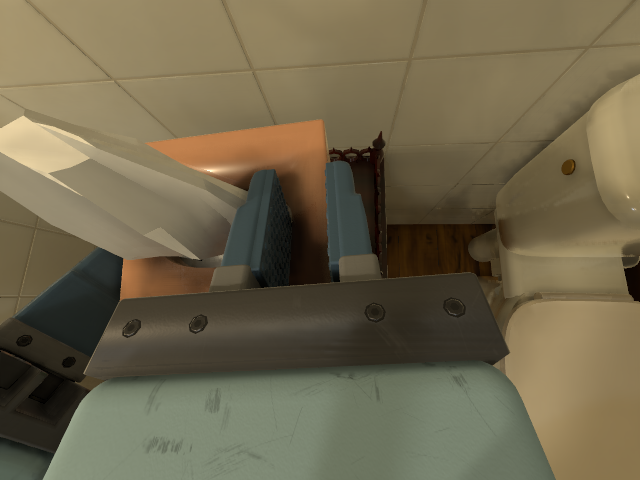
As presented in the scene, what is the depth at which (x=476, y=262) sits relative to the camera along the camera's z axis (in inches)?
40.33

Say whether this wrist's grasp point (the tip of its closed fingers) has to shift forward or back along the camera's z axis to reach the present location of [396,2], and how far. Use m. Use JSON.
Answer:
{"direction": "forward", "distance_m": 0.137}

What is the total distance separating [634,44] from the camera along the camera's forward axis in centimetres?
30.5

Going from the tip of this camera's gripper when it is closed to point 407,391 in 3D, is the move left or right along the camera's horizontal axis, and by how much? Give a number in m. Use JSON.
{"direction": "right", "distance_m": 0.023}

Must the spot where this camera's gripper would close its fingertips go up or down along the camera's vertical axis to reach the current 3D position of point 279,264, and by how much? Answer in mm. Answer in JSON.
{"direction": "down", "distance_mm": 30}

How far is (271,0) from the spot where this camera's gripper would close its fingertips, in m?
0.261

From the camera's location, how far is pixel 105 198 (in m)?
0.075

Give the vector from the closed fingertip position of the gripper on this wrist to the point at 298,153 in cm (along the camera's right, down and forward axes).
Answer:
(-0.6, -2.7, 1.6)

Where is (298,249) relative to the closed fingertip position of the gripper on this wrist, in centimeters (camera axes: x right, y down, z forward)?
(-0.5, 2.5, 0.5)

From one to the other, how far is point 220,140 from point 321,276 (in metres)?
0.097

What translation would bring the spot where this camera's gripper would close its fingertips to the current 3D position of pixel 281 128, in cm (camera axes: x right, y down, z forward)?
(-1.5, -4.2, 2.0)

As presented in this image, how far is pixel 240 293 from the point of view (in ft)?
0.231

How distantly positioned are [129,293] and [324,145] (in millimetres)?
129

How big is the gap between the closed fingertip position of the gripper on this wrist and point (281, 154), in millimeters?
35

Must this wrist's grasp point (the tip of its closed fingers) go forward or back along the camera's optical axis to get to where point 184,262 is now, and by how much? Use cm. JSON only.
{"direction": "forward", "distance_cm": 2.6}

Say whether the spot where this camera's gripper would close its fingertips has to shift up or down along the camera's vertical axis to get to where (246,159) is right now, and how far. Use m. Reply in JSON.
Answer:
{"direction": "up", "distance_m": 0.024}

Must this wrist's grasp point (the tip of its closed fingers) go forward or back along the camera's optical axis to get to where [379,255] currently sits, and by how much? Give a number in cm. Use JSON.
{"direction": "forward", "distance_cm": 17.4}

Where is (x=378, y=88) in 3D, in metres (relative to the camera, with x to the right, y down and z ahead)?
(0.082, -0.213, 0.377)

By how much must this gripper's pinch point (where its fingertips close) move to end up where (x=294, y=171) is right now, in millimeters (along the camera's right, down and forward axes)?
(-8, -16, 14)

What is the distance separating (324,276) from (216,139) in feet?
0.327
